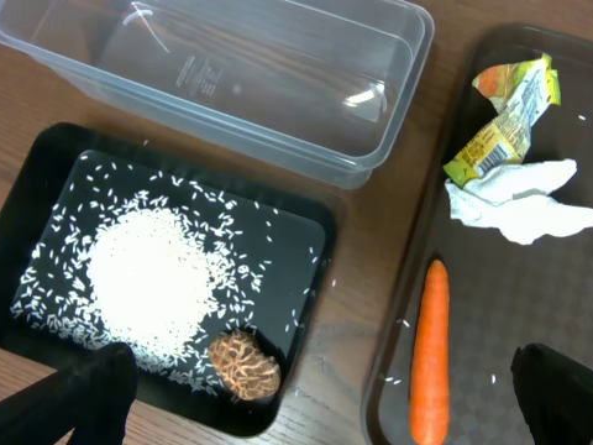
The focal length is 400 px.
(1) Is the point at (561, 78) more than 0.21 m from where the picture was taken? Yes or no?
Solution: yes
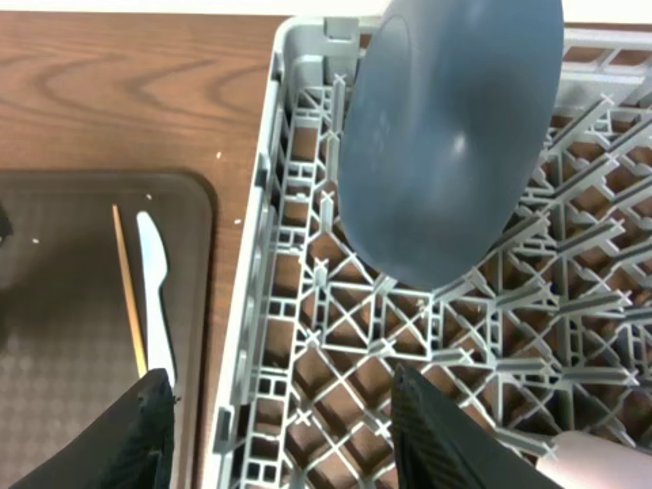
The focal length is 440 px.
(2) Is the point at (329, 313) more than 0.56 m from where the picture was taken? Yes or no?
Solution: no
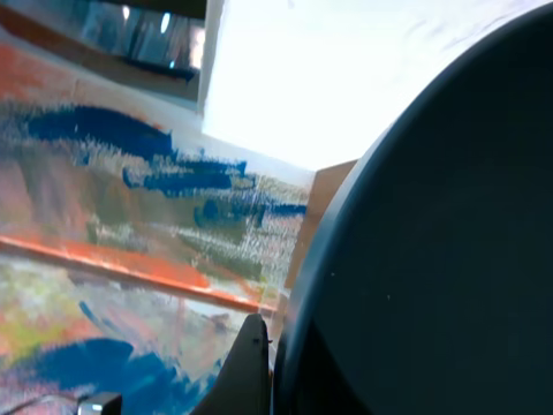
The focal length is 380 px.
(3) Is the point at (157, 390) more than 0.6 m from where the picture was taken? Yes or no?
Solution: yes
